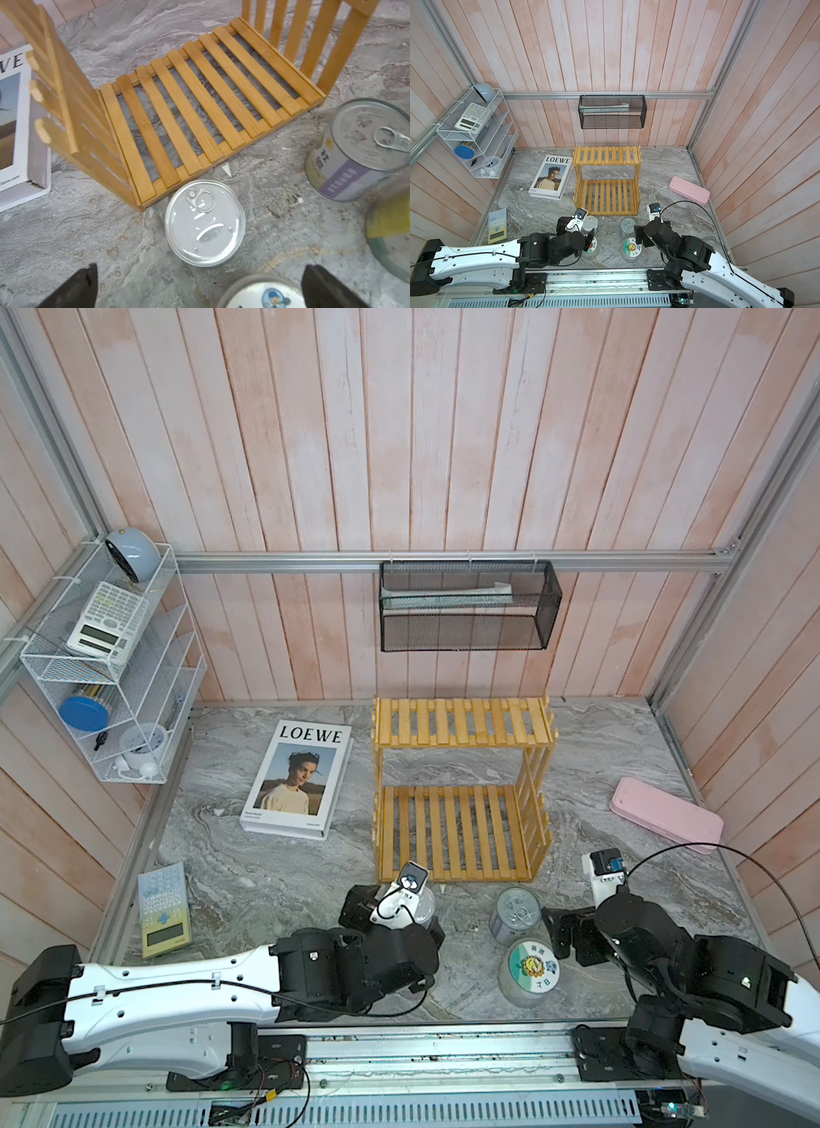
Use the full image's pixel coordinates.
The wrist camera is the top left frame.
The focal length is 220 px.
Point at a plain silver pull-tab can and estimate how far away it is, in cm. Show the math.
Pixel: (204, 223)
Edges: (165, 223), (245, 223)
Size in the image = 245 − 165 = 80 px
Actual size ≈ 7.5 cm
Depth = focal length × actual size / size in the image = 220 × 7.5 / 80 = 20.6 cm
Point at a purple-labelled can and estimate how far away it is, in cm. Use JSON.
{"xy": [362, 149], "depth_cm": 19.9}
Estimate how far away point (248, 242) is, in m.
0.25
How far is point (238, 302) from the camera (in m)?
0.15
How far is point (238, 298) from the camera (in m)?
0.15
